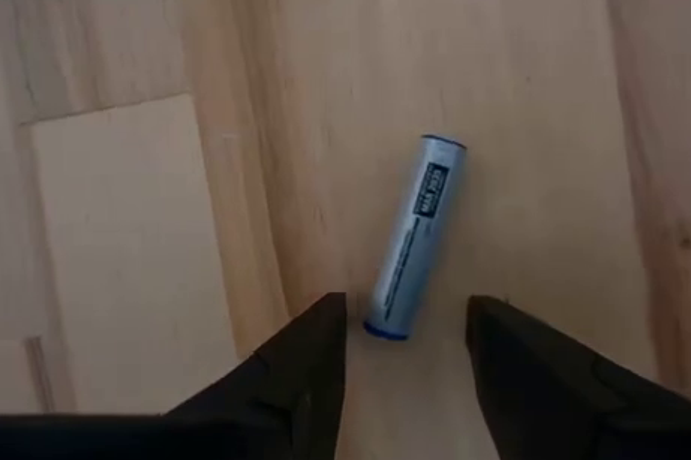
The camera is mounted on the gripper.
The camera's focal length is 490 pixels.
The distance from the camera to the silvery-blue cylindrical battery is four inches.
